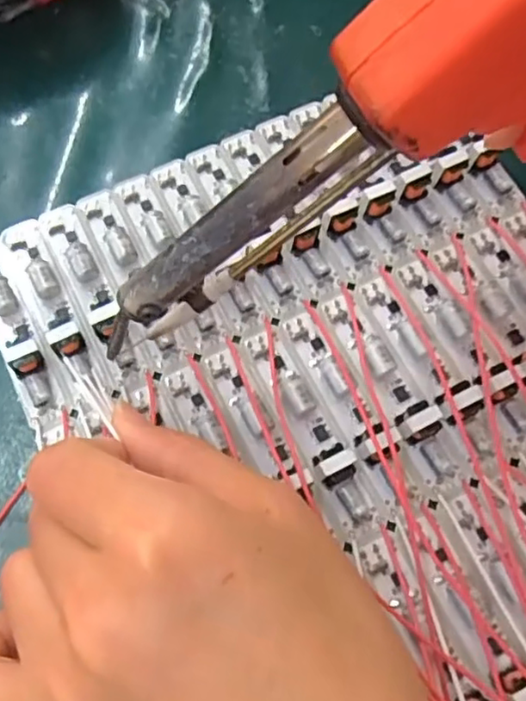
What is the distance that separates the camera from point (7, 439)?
0.204 metres

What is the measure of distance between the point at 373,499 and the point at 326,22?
198 mm

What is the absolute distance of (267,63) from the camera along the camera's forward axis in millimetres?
262

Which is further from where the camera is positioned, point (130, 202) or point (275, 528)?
point (130, 202)

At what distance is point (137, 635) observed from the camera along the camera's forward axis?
0.403 ft

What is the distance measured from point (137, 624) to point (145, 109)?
19.8 centimetres

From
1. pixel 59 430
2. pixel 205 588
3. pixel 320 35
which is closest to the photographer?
pixel 205 588

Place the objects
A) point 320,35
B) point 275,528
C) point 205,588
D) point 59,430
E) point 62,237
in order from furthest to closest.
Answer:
point 320,35 → point 62,237 → point 59,430 → point 275,528 → point 205,588

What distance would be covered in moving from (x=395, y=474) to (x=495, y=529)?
3.2cm

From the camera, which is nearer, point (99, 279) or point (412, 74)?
point (412, 74)

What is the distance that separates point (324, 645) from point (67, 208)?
0.172m

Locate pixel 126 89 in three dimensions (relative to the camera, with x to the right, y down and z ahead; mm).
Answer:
(-55, -105, 252)

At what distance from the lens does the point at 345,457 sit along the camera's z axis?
0.647 feet

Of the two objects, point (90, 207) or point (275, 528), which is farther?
point (90, 207)

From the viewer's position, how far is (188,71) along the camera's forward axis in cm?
25.9

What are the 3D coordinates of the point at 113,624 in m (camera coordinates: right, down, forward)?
(-0.029, 0.054, 0.123)

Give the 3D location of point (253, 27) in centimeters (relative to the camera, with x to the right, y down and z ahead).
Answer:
(-0.5, -13.6, 26.8)

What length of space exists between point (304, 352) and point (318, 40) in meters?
0.141

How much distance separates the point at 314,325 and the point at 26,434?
0.104 m

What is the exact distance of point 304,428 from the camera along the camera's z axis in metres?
0.211

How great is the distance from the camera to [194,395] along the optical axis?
212 mm

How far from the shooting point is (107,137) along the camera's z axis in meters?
0.244

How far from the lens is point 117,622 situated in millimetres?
123
